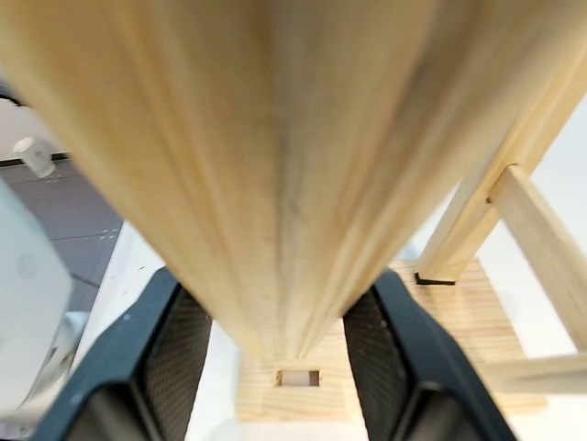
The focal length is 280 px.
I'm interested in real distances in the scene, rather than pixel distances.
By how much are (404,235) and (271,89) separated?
0.041 m

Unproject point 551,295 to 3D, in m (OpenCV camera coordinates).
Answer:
(0.148, 0.033, 0.156)

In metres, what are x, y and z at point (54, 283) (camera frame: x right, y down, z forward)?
(-0.206, 0.041, 0.243)

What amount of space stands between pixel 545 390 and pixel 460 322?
101 millimetres

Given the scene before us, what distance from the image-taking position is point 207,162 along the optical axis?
4.3 centimetres

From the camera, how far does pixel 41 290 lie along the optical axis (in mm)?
228

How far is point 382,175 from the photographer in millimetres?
44

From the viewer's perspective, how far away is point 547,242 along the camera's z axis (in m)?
0.159

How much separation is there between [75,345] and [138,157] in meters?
0.323

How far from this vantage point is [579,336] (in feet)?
0.450

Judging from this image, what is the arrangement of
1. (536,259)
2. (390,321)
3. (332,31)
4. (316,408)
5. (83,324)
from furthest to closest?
(83,324)
(316,408)
(536,259)
(390,321)
(332,31)

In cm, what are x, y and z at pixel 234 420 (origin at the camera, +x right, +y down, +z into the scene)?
(-4.6, 15.2, 23.2)

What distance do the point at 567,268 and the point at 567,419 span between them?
15.6 centimetres

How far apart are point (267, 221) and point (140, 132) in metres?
0.024

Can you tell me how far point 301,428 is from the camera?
224mm

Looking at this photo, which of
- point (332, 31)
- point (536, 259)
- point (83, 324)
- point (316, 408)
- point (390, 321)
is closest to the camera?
point (332, 31)

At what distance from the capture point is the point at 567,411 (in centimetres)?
21.3

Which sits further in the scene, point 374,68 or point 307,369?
point 307,369

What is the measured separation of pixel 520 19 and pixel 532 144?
0.173 m

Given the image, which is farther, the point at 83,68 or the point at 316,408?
the point at 316,408

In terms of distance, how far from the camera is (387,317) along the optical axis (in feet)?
0.204

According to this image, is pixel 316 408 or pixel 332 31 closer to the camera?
pixel 332 31

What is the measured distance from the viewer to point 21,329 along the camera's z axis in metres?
0.206
